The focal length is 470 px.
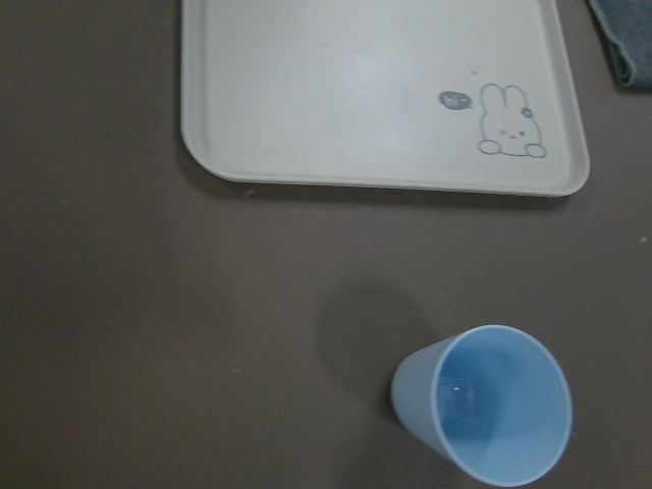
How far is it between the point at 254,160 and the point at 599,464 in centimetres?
31.6

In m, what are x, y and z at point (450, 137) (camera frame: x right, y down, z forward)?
(0.095, -0.084, 0.362)

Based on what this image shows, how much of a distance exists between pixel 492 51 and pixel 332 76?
5.66 inches

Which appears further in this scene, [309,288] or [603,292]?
[603,292]

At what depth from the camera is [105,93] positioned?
1.011 feet

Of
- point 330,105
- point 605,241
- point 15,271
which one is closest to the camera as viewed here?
point 15,271

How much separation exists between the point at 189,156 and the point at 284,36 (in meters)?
0.118

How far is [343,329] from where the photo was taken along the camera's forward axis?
30.8cm

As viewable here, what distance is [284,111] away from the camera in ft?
1.097

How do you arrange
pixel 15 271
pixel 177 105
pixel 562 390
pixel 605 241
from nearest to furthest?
pixel 562 390
pixel 15 271
pixel 177 105
pixel 605 241

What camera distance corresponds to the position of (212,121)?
0.320 metres

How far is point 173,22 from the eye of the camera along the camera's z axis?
33.2 cm

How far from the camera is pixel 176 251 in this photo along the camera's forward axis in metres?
0.295

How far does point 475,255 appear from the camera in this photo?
343mm

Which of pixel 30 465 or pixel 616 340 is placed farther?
pixel 616 340

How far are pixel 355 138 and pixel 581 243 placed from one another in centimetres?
19.4

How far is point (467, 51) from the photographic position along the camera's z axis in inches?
15.17

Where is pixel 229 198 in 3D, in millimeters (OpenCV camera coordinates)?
(-63, -32, 311)

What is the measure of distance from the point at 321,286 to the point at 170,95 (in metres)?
0.164

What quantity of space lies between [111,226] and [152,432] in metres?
0.124

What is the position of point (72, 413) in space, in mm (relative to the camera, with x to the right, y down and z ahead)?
(-140, 92, 262)

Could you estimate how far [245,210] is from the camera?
0.311 m

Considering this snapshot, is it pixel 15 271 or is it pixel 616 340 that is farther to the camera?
pixel 616 340
